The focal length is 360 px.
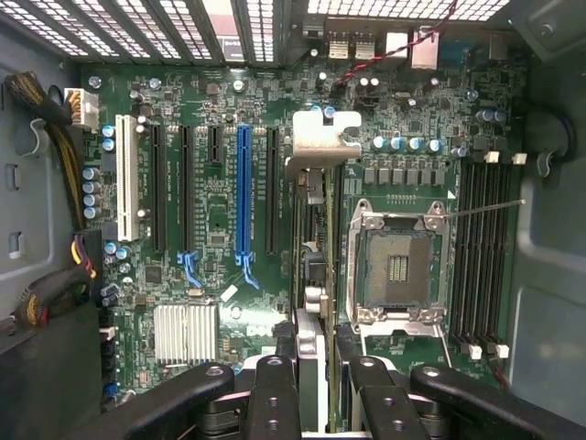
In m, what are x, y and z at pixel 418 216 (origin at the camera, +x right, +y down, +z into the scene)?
(0.093, -0.006, 0.264)

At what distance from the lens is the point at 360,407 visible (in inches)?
3.44

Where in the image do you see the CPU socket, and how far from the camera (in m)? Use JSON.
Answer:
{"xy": [400, 266], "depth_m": 0.271}

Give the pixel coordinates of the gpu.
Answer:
(316,276)

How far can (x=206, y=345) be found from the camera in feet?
0.875

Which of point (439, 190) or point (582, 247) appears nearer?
point (582, 247)

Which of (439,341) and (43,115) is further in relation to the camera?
(439,341)

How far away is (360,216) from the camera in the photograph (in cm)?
26.6

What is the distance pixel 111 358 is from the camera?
0.266 m

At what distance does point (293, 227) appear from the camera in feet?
0.862

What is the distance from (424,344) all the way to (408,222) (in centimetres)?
9.7

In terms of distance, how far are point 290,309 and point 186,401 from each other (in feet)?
0.596

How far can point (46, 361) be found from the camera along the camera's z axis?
0.189 metres

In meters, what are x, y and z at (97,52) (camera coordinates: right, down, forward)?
(-0.126, -0.112, 0.232)

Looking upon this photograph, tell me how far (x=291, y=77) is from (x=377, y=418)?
9.14 inches

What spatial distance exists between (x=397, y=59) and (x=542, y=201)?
0.143 meters

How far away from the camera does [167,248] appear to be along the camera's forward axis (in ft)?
0.863

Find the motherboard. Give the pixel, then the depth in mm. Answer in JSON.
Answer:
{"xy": [221, 238], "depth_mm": 264}

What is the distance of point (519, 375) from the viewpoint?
26.9cm

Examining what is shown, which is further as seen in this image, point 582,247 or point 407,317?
point 407,317
